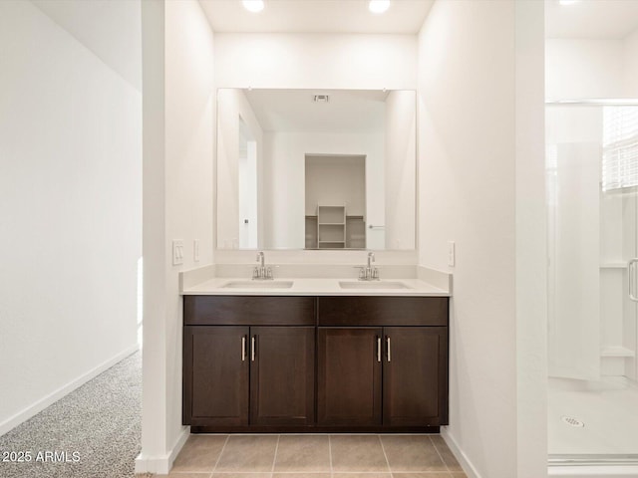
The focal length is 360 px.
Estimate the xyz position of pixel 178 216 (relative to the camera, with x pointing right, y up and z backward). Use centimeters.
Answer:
(-78, 12, -197)

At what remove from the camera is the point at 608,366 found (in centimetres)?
264

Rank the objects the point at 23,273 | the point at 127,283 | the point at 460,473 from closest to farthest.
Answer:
the point at 460,473, the point at 23,273, the point at 127,283

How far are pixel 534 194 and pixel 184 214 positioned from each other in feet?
5.75

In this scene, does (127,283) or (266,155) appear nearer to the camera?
(266,155)

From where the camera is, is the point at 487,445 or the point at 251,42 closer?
the point at 487,445

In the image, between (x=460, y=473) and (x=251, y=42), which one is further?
(x=251, y=42)

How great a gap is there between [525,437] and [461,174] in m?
1.21

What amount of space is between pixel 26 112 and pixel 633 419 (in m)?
4.20

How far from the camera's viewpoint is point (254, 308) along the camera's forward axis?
6.72 feet

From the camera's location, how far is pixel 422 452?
6.43 feet

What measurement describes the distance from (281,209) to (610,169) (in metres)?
2.41

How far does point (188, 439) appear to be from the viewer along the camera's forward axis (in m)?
2.07

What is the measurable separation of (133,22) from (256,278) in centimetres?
202

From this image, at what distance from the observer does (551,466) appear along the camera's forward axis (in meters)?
1.54

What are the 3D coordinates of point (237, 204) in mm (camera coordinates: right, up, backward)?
(-605, 256, -2650)

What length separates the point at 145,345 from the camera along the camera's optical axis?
1.81m

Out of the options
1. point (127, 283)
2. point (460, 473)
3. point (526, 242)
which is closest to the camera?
point (526, 242)

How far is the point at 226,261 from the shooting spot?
8.64 ft

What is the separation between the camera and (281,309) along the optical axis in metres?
2.05

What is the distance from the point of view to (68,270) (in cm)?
266

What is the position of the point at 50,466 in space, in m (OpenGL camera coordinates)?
(-1.37, -1.16, -1.81)

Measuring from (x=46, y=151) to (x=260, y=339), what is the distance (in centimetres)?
200
